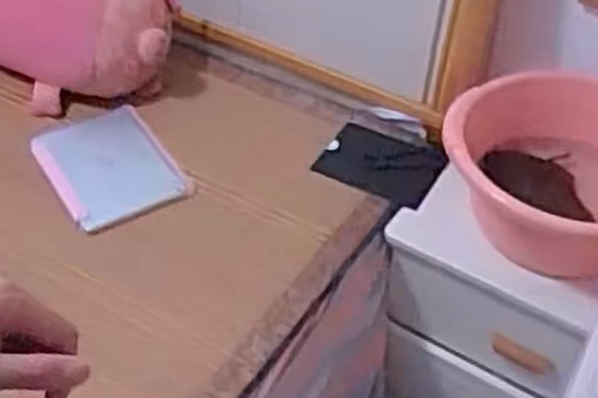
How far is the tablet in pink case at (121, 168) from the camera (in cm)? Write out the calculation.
Endpoints: (52, 187), (161, 143)
Real size ≈ 19.0 cm
Size in pixels = √((161 - 52)² + (187 - 143)²) = 118 px
Focal length ≈ 920 px
Distance from the camera = focal length × real size / size in pixels = 920 × 19.0 / 118 = 148.1 cm
